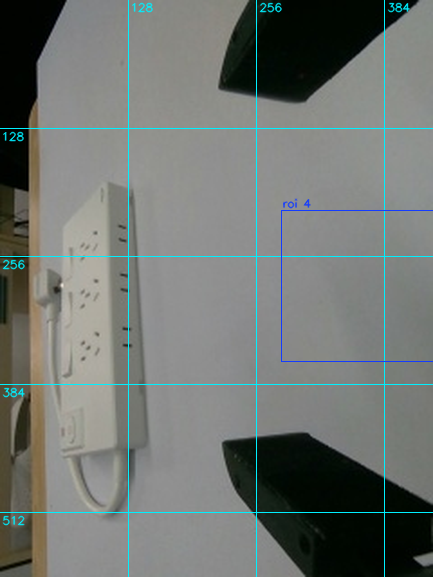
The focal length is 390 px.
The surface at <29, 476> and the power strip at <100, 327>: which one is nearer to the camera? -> Should be the power strip at <100, 327>.
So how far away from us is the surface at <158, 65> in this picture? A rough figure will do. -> Somewhere near 14in.
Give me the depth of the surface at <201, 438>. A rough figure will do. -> I'd estimate 9in.
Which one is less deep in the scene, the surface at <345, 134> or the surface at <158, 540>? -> Pretty sure it's the surface at <345, 134>.
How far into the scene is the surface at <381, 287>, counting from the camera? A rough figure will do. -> The camera is 7in from the surface at <381, 287>.
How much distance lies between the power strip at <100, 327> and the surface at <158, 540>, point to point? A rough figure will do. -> It's about 6in.
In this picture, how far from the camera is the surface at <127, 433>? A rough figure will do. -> 10in, roughly.
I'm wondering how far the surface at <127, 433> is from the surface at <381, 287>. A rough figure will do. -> Estimated: 7in.
